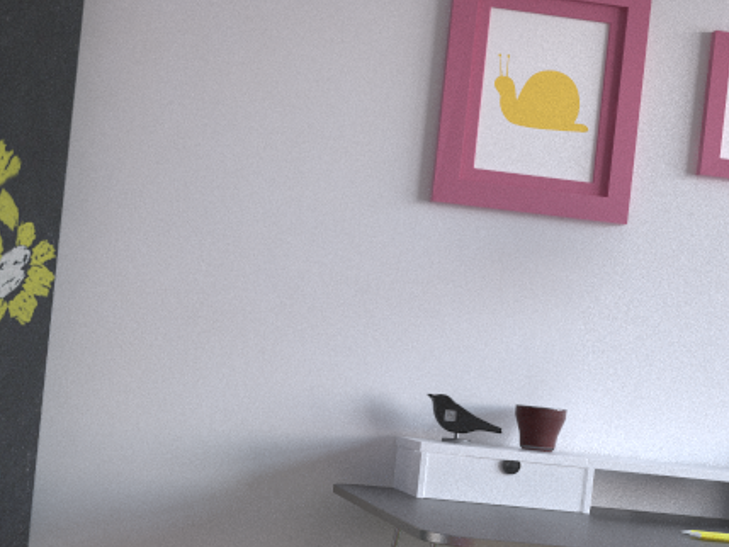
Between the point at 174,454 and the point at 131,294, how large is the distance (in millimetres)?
298

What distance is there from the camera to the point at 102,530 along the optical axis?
2.65 metres

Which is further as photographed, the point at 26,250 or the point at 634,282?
the point at 634,282

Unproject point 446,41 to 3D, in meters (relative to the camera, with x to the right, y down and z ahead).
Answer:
(0.15, -0.42, 2.82)

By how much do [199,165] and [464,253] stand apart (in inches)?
20.2

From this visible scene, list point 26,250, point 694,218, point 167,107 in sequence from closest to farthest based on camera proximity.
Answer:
point 26,250, point 167,107, point 694,218

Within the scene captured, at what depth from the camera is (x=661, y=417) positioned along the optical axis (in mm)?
2861

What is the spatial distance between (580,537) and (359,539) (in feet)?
2.30

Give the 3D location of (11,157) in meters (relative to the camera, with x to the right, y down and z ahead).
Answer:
(-0.60, -0.20, 2.56)

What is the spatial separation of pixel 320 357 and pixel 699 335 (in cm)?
72

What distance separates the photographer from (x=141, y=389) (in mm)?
2681

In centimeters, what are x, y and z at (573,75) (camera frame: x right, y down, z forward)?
(38, -36, 285)

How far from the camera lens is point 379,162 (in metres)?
2.78

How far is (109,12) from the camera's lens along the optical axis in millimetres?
2706

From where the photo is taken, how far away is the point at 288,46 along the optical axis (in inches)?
109

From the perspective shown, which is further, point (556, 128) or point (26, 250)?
point (556, 128)

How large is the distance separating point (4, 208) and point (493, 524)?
99 centimetres

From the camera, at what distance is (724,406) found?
2887 millimetres

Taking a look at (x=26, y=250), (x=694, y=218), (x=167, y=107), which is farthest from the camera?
(x=694, y=218)

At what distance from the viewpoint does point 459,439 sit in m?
2.71

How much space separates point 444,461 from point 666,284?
1.98 ft

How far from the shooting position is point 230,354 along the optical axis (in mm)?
2714

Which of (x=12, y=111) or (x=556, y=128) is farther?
(x=556, y=128)
